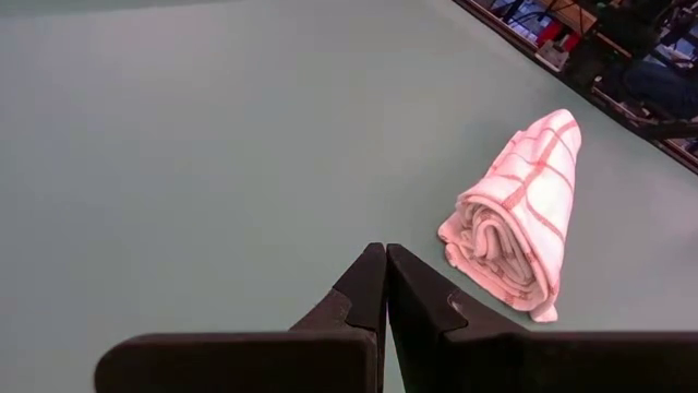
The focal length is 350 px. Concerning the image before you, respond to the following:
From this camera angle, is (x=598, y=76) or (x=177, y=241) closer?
(x=177, y=241)

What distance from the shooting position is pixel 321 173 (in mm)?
254

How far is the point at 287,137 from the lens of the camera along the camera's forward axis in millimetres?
263

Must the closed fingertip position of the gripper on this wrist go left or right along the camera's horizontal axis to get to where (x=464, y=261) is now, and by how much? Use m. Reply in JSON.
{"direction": "right", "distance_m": 0.068}

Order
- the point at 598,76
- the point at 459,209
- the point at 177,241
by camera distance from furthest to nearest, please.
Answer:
the point at 598,76
the point at 459,209
the point at 177,241

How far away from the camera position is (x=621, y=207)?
42.7cm

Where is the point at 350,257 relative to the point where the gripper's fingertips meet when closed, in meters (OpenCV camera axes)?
(-0.011, 0.016, 0.107)

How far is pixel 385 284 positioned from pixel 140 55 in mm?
264

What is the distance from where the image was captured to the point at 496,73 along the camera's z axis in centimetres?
54.5

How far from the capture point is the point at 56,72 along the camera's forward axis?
0.688 ft

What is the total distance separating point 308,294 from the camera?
187mm

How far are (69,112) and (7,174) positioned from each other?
0.051 metres

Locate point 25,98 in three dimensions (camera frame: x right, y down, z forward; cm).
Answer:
(-17.7, -5.5, 19.0)

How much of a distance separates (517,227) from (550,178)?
0.206 feet

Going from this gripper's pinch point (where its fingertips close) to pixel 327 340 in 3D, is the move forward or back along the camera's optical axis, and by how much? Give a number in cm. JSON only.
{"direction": "back", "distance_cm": 7.4}

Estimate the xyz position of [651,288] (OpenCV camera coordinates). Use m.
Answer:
(0.295, 0.087, 0.344)

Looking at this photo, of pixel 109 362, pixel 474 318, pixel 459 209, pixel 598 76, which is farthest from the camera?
pixel 598 76

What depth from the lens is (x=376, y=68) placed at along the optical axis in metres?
0.399

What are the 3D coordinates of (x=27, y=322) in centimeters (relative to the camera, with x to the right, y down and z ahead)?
(-12.2, 4.6, 13.1)

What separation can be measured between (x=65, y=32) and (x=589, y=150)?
594 millimetres

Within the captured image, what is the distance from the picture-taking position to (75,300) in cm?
14.2

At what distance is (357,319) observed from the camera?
0.062 metres

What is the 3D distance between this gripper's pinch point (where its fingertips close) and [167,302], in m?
0.106

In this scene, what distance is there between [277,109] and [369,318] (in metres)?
0.243

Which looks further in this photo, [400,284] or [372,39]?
[372,39]

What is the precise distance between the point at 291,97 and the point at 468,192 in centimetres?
16.3
